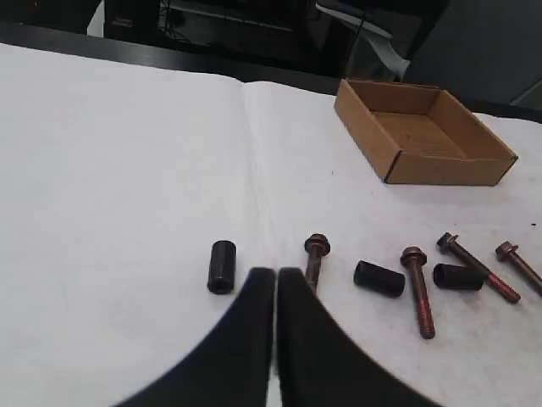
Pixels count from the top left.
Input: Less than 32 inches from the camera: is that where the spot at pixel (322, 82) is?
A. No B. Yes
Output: B
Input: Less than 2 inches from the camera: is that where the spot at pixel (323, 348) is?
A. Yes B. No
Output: B
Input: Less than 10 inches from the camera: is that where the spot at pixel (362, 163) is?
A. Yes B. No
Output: B
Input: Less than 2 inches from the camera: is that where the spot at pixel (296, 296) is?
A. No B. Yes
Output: A
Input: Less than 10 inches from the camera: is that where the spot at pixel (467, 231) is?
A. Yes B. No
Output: B
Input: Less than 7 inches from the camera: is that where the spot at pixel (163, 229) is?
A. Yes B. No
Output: B
